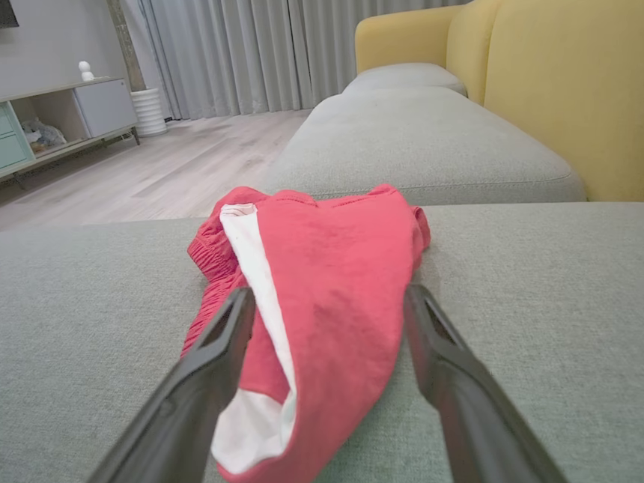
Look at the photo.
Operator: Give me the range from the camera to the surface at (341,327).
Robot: 0.2 metres
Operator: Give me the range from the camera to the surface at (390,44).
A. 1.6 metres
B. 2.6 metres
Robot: B
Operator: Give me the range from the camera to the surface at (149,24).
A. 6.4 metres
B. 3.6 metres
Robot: B
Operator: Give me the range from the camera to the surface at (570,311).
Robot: 0.2 metres
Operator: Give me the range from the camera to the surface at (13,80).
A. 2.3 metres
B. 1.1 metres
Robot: A
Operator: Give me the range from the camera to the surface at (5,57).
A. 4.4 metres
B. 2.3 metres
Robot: B
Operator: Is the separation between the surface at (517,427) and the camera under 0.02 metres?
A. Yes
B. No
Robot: B
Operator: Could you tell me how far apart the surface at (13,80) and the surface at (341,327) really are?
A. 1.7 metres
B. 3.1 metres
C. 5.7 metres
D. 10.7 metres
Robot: B
